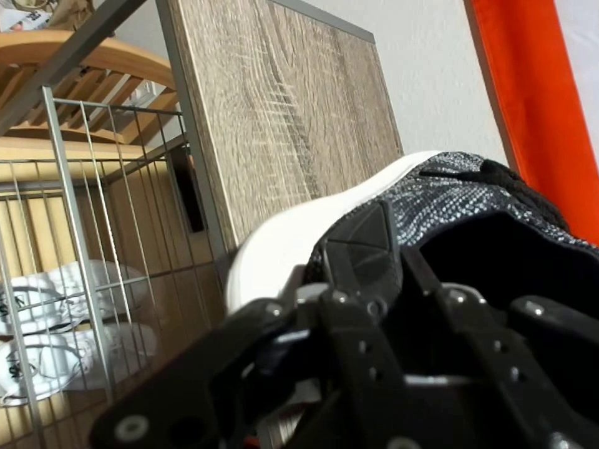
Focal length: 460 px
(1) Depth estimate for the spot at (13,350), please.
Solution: 64.3 centimetres
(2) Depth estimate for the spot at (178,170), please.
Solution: 106.7 centimetres
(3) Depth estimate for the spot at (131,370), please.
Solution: 81.6 centimetres
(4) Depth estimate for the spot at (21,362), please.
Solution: 55.2 centimetres
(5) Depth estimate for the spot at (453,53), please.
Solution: 86.0 centimetres
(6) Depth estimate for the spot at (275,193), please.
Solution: 34.0 centimetres
